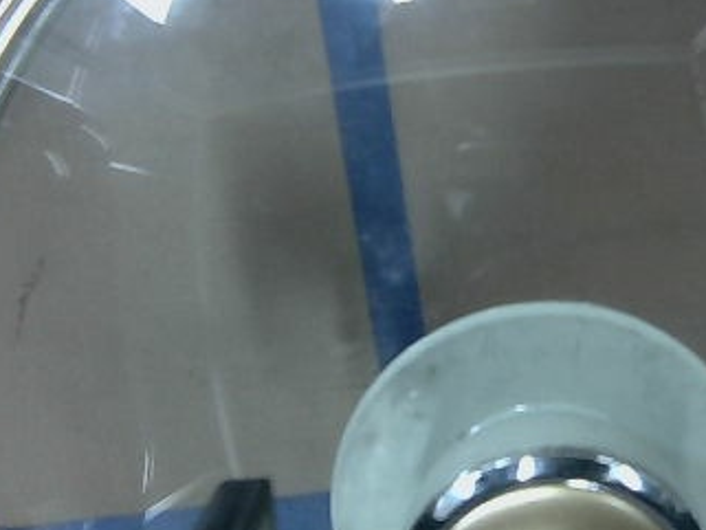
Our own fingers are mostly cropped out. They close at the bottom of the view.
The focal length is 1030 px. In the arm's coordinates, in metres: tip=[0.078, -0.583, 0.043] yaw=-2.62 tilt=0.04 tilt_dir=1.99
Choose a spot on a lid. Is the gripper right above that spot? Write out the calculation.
Lid: pixel (462, 27)
Spot straight below the gripper: (562, 509)
Gap right in the image ≈ -0.015 m
Gap up in the image ≈ 0.072 m
Image right, in the arm's axes = (cos(yaw), sin(yaw)) = (cos(-2.62), sin(-2.62)) = (-0.867, -0.498)
Image up, in the arm's axes = (-sin(yaw), cos(yaw)) = (0.498, -0.867)
Move = gap right × image right + gap up × image up = -0.015 × (-0.867, -0.498) + 0.072 × (0.498, -0.867) = (0.049, -0.055) m
New position = tip + move = (0.078, -0.583) + (0.049, -0.055) = (0.127, -0.638) m
Length of the move = √(0.049² + (-0.055)²) = 0.074 m
Lined up (within 0.02 m)? 0.074 ≥ 0.02, so no
